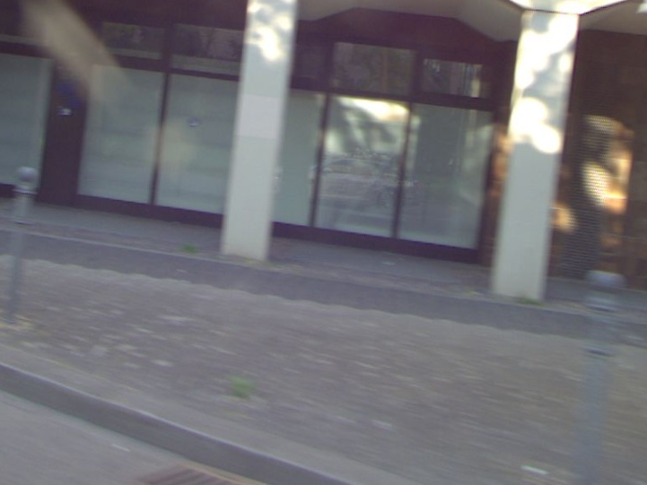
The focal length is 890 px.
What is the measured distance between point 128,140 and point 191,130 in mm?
983

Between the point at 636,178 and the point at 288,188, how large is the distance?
190 inches

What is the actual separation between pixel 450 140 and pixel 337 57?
3094mm

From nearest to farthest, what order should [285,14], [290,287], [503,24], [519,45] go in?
[290,287]
[285,14]
[503,24]
[519,45]

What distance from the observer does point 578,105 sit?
40.4 feet

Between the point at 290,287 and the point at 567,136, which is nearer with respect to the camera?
the point at 290,287

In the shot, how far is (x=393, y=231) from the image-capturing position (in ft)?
42.4

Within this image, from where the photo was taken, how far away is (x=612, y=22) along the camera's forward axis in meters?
11.4

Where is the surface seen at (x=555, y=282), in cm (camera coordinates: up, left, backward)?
(-51, -313, -1228)

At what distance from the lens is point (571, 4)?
32.1 feet

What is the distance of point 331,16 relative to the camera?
497 inches

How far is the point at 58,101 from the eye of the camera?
42.6 feet

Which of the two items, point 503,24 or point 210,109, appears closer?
point 503,24

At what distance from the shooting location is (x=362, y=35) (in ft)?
41.6

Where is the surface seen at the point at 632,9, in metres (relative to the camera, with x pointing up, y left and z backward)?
(2.63, -3.61, -10.40)

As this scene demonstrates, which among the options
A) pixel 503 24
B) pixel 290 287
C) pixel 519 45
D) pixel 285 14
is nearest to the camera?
pixel 290 287

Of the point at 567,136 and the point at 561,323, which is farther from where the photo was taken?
the point at 567,136

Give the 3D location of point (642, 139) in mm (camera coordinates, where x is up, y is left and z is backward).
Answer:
(1371, -4344, -12288)

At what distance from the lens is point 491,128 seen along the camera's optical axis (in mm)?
12695

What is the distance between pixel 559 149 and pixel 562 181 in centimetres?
255

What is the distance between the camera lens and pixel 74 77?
13.0 meters

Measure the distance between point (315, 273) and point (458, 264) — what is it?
10.6ft

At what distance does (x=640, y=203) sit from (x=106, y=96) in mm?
7787
